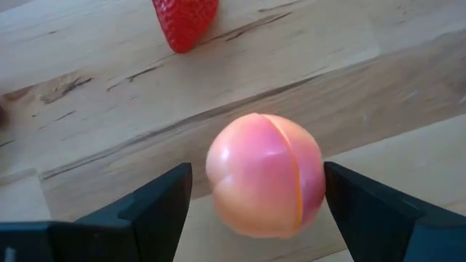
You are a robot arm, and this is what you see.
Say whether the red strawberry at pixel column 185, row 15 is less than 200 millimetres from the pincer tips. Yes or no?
yes
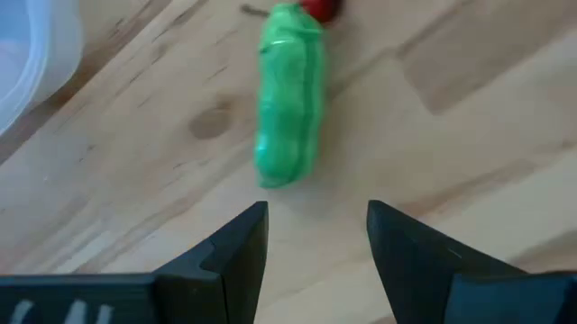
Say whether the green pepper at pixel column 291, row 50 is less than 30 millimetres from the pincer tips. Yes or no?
no
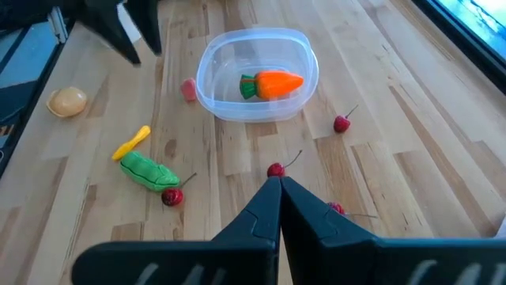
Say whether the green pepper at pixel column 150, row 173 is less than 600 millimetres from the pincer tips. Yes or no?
yes
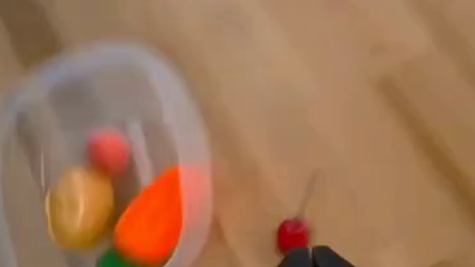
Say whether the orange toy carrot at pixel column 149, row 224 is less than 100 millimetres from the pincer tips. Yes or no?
no
